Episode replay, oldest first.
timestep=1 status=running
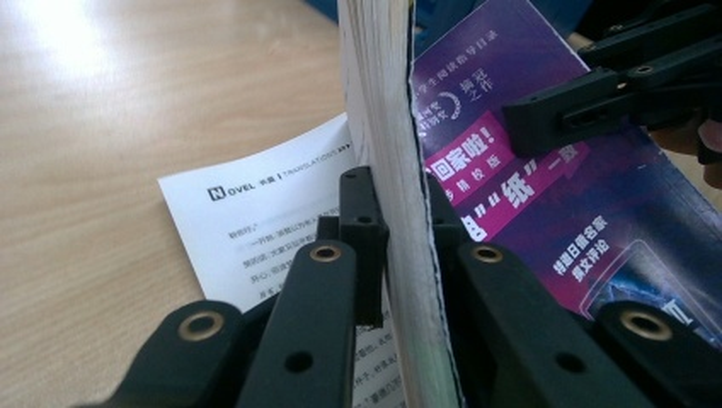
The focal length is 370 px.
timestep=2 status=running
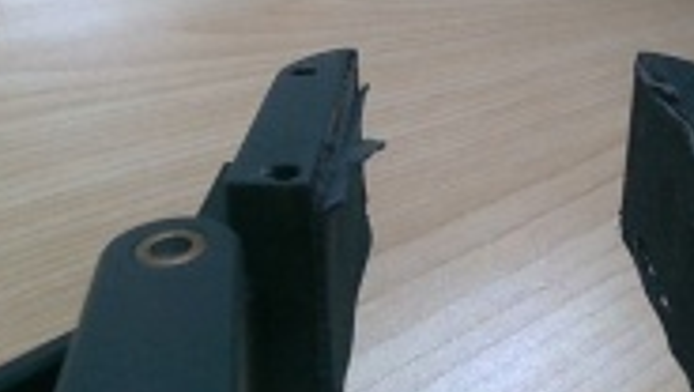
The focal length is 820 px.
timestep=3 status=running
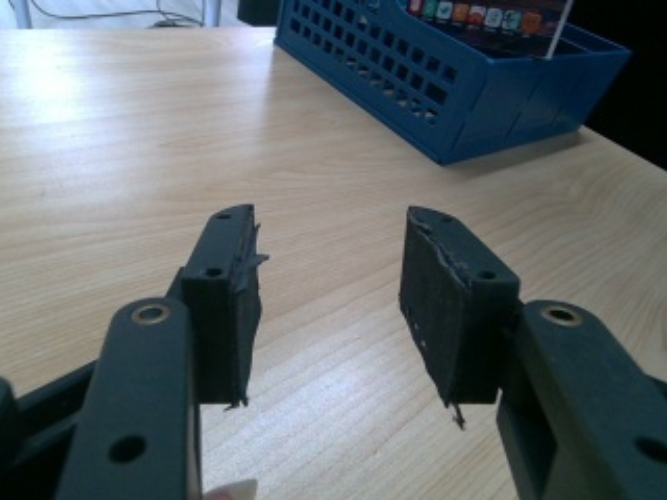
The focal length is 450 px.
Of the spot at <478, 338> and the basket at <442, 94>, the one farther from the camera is the basket at <442, 94>.
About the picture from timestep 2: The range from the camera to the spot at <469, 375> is 19.8 centimeters.
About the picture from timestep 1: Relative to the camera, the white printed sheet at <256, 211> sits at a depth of 16.0 centimeters.
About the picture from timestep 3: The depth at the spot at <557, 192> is 39.8 centimeters.
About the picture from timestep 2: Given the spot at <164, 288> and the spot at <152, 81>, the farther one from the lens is the spot at <152, 81>.
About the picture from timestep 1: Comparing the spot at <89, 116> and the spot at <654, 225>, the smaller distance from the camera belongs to the spot at <654, 225>.
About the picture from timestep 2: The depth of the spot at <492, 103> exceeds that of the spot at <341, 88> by 16.8 centimeters.
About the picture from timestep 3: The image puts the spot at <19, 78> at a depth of 32.0 centimeters.
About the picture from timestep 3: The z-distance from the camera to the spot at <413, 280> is 10.5 centimeters.
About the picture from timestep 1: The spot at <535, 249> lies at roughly 14.8 centimeters from the camera.
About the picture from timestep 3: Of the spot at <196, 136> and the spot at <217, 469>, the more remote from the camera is the spot at <196, 136>.
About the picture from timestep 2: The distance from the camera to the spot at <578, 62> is 28.6 centimeters.
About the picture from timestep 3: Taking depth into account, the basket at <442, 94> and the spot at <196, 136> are 20.1 centimeters apart.
